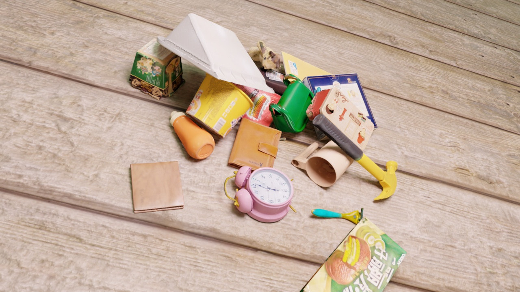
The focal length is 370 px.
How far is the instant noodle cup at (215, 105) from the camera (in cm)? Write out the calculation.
Edges: (195, 93), (241, 118)
Actual size ≈ 12.3 cm
Apparent size = √((241 − 195)² + (118 − 93)²) = 52 px
Distance from the camera = focal length × actual size ÷ apparent size = 370 × 12.3 ÷ 52 = 87.5 cm
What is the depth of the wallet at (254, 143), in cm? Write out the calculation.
Edges: (253, 121), (238, 168)
Actual size ≈ 11.9 cm
Apparent size = √((253 − 238)² + (168 − 121)²) = 49 px
Distance from the camera = focal length × actual size ÷ apparent size = 370 × 11.9 ÷ 49 = 89.9 cm
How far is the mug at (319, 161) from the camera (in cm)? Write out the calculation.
Edges: (306, 148), (339, 178)
Actual size ≈ 11.1 cm
Apparent size = √((339 − 306)² + (178 − 148)²) = 45 px
Distance from the camera = focal length × actual size ÷ apparent size = 370 × 11.1 ÷ 45 = 91.3 cm
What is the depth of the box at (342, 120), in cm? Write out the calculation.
Edges: (313, 97), (372, 132)
Actual size ≈ 17.5 cm
Apparent size = √((372 − 313)² + (132 − 97)²) = 69 px
Distance from the camera = focal length × actual size ÷ apparent size = 370 × 17.5 ÷ 69 = 93.8 cm
